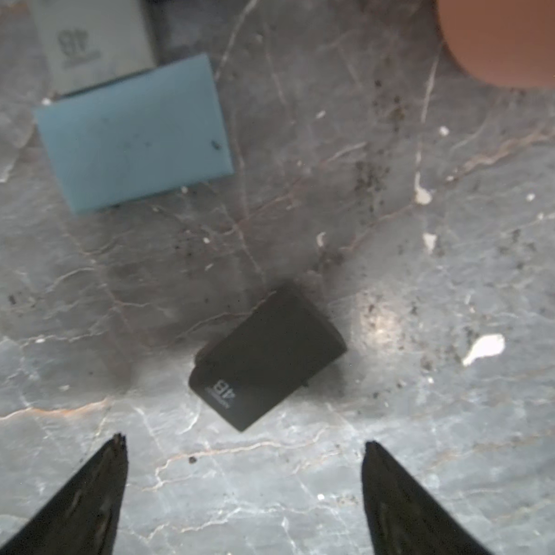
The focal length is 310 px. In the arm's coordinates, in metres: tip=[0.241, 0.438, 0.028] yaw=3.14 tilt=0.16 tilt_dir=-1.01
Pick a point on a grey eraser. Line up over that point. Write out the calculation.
Grey eraser: at (94, 38)
Where the gripper would land: (252, 429)
Gap right in the image: about -0.037 m
Gap up in the image: about 0.105 m
Image right, in the arm's axes = (cos(yaw), sin(yaw)) = (cos(3.14), sin(3.14)) = (-1.000, 0.002)
Image up, in the arm's axes = (-sin(yaw), cos(yaw)) = (-0.002, -1.000)
Move = gap right * image right + gap up * image up = -0.037 * (-1.000, 0.002) + 0.105 * (-0.002, -1.000) = (0.037, -0.105) m
Goal = tip + move = (0.241, 0.438) + (0.037, -0.105) = (0.278, 0.333) m
Length of the move = sqrt(0.037^2 + (-0.105)^2) = 0.111 m
Lined up before moving (within 0.02 m)? 0.111 >= 0.02, so no
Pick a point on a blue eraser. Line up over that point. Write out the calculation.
Blue eraser: at (134, 134)
Where the gripper would land: (252, 429)
Gap right in the image: about -0.030 m
Gap up in the image: about 0.085 m
Image right, in the arm's axes = (cos(yaw), sin(yaw)) = (cos(3.14), sin(3.14)) = (-1.000, 0.002)
Image up, in the arm's axes = (-sin(yaw), cos(yaw)) = (-0.002, -1.000)
Move = gap right * image right + gap up * image up = -0.030 * (-1.000, 0.002) + 0.085 * (-0.002, -1.000) = (0.030, -0.085) m
Goal = tip + move = (0.241, 0.438) + (0.030, -0.085) = (0.271, 0.353) m
Length of the move = sqrt(0.030^2 + (-0.085)^2) = 0.090 m
Lined up before moving (within 0.02 m)? 0.090 >= 0.02, so no
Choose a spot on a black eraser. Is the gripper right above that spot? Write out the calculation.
Black eraser: at (266, 366)
Where the gripper would land: (252, 429)
Gap right in the image: about 0.004 m
Gap up in the image: about 0.023 m
Image right, in the arm's axes = (cos(yaw), sin(yaw)) = (cos(3.14), sin(3.14)) = (-1.000, 0.002)
Image up, in the arm's axes = (-sin(yaw), cos(yaw)) = (-0.002, -1.000)
Move = gap right * image right + gap up * image up = 0.004 * (-1.000, 0.002) + 0.023 * (-0.002, -1.000) = (-0.004, -0.023) m
Goal = tip + move = (0.241, 0.438) + (-0.004, -0.023) = (0.237, 0.415) m
Length of the move = sqrt((-0.004)^2 + (-0.023)^2) = 0.023 m
Lined up (within 0.02 m)? 0.023 >= 0.02, so no
